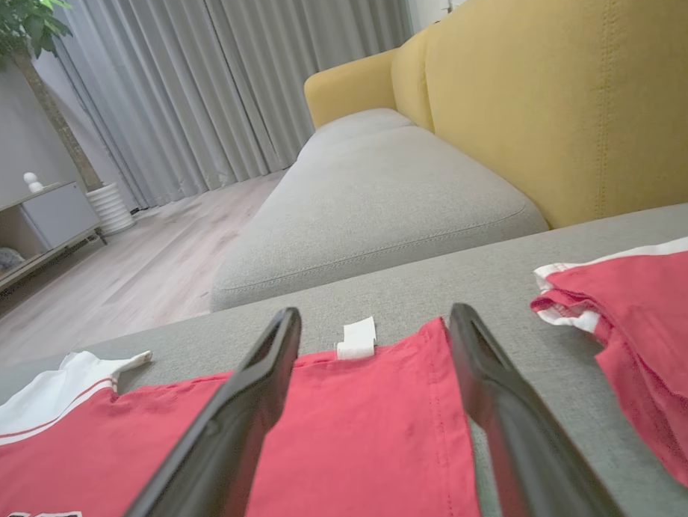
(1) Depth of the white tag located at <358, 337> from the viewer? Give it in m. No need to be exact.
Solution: About 0.28 metres from the camera.
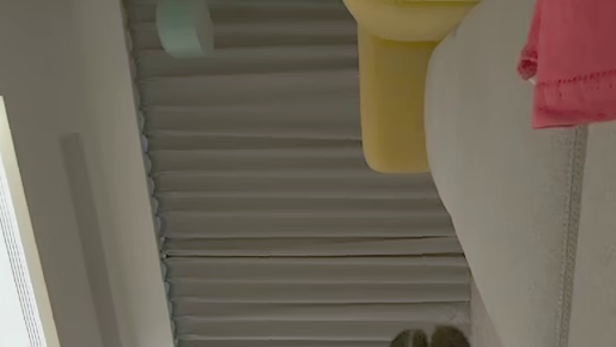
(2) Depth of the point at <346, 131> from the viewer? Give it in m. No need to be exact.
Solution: About 3.76 metres from the camera.
